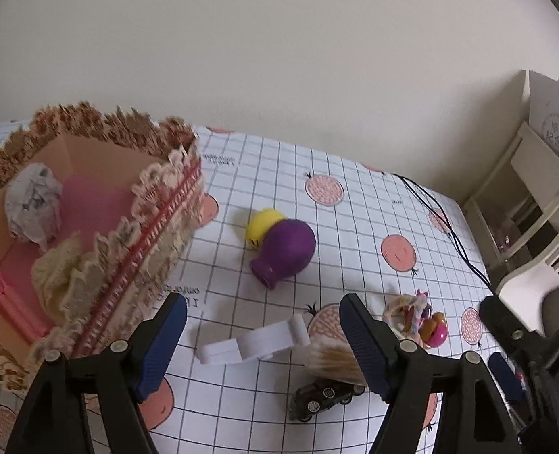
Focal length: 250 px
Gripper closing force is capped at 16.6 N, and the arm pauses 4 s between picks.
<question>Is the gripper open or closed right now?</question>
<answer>Open</answer>
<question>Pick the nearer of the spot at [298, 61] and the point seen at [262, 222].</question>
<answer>the point seen at [262, 222]</answer>
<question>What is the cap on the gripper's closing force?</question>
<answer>16.6 N</answer>
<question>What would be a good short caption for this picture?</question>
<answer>Small objects on a patterned tablecloth</answer>
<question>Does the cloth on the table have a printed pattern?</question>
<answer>Yes, it does</answer>
